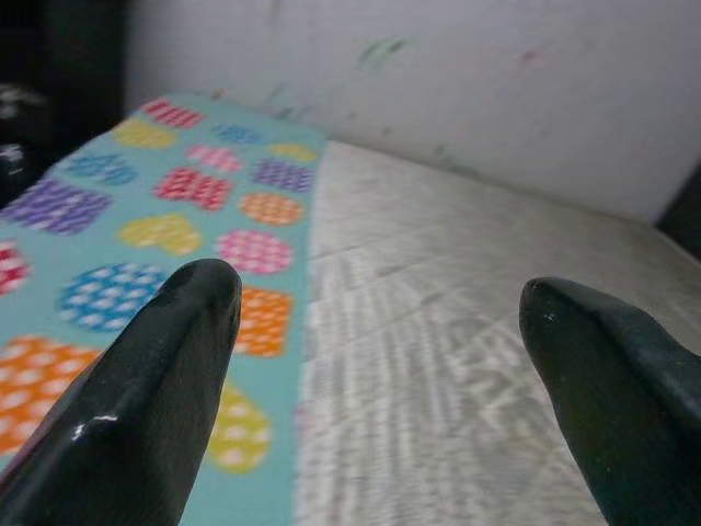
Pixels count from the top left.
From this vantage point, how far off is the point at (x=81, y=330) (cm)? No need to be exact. 53
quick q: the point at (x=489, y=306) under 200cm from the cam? Yes
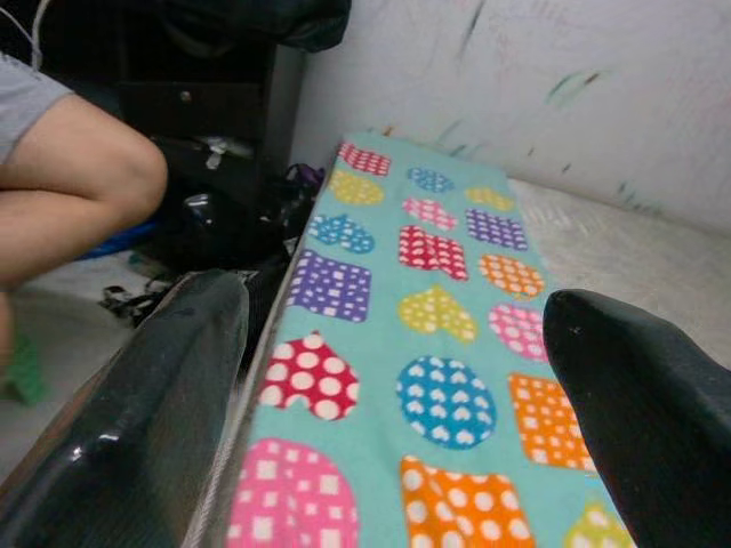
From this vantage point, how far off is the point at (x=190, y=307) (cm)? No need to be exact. 8
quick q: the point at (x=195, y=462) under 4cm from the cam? No
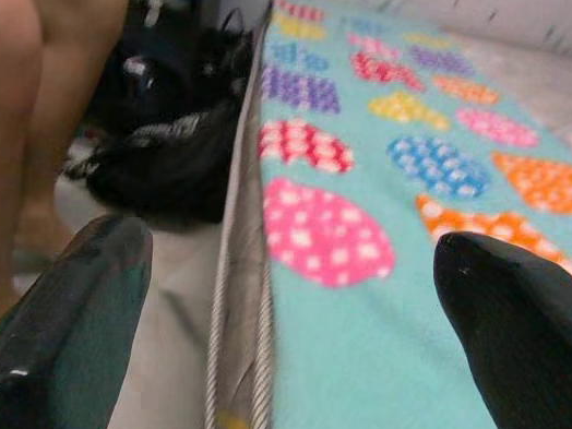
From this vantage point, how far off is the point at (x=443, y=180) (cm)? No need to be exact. 53
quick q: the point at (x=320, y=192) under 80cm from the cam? Yes
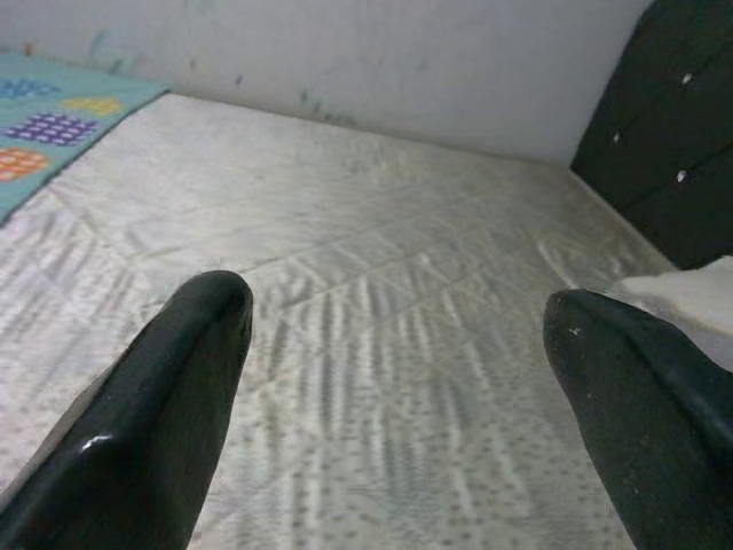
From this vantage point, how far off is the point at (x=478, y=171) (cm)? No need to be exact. 126
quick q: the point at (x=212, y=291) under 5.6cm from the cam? No
